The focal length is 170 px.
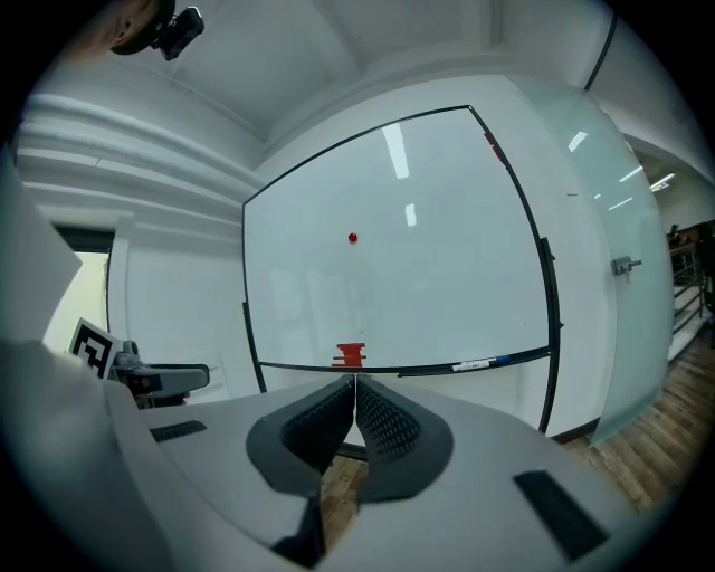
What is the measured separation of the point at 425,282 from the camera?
18.56 inches

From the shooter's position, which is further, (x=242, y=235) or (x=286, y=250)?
(x=242, y=235)

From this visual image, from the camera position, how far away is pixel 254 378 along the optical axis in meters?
1.225

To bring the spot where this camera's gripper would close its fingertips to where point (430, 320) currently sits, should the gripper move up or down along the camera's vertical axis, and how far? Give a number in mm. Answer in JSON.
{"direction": "down", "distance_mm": 39}

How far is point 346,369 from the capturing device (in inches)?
22.43

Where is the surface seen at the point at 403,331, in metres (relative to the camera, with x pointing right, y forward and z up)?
(0.146, 0.494, -0.130)

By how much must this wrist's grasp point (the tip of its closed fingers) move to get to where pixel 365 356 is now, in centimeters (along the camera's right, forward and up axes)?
(4.1, 43.6, -17.6)

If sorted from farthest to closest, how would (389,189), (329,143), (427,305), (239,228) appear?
1. (239,228)
2. (329,143)
3. (389,189)
4. (427,305)

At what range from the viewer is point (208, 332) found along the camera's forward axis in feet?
3.282

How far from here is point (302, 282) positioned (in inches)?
25.48

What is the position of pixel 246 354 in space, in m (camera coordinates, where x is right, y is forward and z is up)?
(-0.915, 1.224, -0.556)

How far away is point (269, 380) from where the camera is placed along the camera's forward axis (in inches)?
48.28

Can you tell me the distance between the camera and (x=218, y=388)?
95.0 centimetres

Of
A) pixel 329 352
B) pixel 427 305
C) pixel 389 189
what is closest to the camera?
pixel 427 305

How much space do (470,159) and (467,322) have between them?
1.706 ft

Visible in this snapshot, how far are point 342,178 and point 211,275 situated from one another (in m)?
1.242

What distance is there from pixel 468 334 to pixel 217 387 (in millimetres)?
1569

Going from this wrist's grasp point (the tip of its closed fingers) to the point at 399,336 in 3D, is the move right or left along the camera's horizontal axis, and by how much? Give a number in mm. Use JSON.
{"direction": "right", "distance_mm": 141}

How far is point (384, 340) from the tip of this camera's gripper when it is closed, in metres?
0.437

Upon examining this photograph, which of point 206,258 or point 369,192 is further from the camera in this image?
point 206,258

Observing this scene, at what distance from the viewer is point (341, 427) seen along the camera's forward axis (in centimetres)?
8.8

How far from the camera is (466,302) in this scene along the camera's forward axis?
0.426 meters

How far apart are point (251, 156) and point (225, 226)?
3.054 feet

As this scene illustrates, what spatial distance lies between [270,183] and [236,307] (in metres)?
1.025

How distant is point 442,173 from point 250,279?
94.2cm

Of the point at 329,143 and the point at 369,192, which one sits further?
the point at 329,143

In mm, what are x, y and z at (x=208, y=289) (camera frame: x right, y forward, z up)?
(-1128, 1058, -11)
